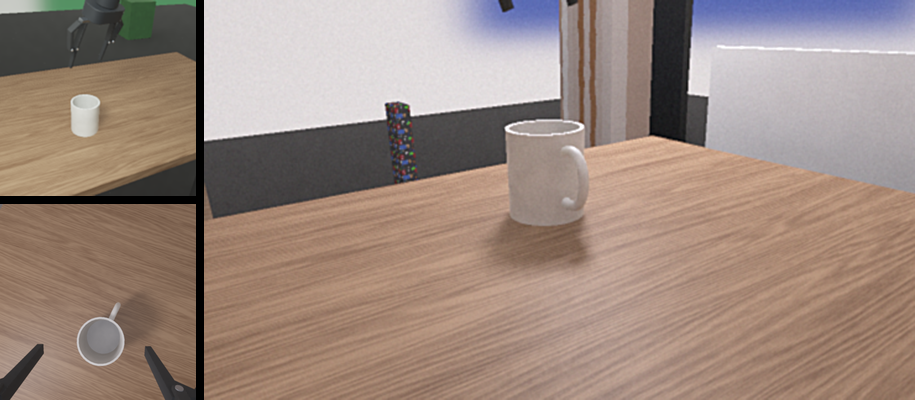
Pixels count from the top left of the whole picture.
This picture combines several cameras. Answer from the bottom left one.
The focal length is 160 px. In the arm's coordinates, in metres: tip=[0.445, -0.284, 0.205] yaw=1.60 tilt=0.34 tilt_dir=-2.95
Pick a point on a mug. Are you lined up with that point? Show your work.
Mug: at (101, 339)
Going straight down, the gripper lands at: (104, 334)
Offset right in the image ≈ -0.006 m
Offset up in the image ≈ -0.011 m
Image right, in the arm's axes = (cos(yaw), sin(yaw)) = (cos(1.60), sin(1.60)) = (-0.029, 1.000)
Image up, in the arm's axes = (-sin(yaw), cos(yaw)) = (-1.000, -0.029)
Move = offset right × image right + offset up × image up = -0.006 × (-0.029, 1.000) + (-0.011) × (-1.000, -0.029) = (0.011, -0.006) m
Goal = tip + move = (0.445, -0.284) + (0.011, -0.006) = (0.456, -0.290) m
Distance to move = √(0.011² + (-0.006)²) = 0.013 m
Lined up (within 0.02 m)? 0.013 < 0.02, so yes
